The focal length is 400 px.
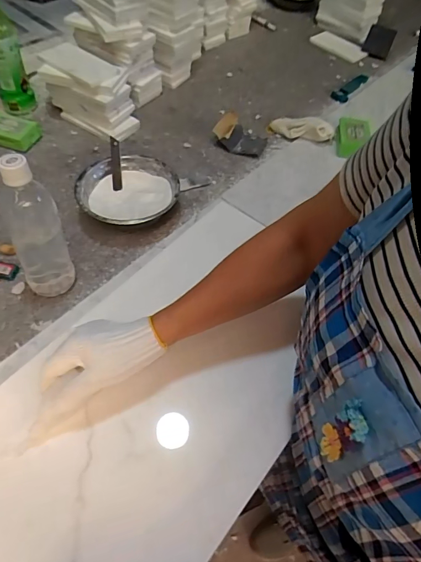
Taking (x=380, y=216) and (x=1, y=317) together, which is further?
(x=1, y=317)

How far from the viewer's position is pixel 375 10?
1211 millimetres

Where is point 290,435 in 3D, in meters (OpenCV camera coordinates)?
(0.093, 0.179, 0.470)

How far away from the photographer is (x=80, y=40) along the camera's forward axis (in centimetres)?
88.0

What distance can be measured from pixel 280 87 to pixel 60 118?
0.551 m

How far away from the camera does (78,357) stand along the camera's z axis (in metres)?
0.435

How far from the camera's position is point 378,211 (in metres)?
0.286

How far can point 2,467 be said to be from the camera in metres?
0.436

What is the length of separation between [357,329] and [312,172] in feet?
1.928

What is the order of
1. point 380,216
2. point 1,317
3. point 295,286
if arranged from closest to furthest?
point 380,216
point 295,286
point 1,317

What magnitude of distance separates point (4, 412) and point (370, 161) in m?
0.464

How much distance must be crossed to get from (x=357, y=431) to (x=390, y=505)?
0.150ft

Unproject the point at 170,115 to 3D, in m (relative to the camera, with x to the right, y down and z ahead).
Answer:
(-0.090, -0.370, 0.905)

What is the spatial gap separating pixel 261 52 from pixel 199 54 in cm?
18.2

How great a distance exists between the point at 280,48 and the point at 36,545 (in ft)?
4.184

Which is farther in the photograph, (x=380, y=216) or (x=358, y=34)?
(x=358, y=34)

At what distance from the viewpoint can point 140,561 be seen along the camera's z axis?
0.391m

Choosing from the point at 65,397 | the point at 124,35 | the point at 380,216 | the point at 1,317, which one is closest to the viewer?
the point at 380,216

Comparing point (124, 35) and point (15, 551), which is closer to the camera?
point (15, 551)

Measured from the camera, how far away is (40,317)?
0.562 metres

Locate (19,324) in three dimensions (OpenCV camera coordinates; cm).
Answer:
(-26.2, 6.0, 55.4)

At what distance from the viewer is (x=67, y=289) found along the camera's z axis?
58.9cm

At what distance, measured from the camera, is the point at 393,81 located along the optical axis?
1.057 m
